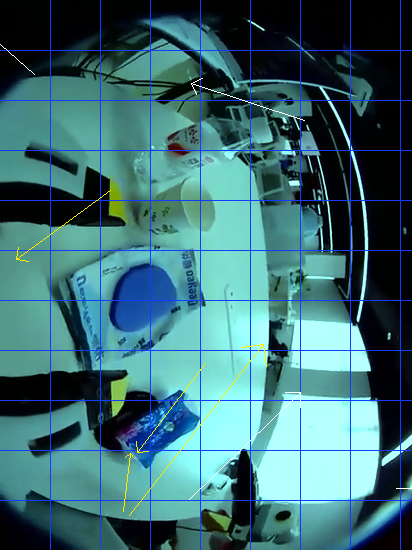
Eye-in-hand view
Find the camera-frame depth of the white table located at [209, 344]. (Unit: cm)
39.6
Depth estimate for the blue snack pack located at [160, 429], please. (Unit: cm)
20.3
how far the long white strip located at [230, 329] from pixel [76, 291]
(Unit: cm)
42.9
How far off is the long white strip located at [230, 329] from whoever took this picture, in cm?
49.9
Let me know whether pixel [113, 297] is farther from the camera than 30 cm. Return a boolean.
False
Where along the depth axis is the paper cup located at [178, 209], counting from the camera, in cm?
16.9
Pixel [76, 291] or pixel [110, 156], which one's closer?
pixel [76, 291]
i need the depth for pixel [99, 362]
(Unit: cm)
16.5
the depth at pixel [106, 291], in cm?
17.4
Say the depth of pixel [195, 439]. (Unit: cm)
35.7
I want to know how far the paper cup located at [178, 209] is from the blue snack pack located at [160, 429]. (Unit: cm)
28.5
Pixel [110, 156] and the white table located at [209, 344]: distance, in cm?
39.4
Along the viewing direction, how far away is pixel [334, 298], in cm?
457.2
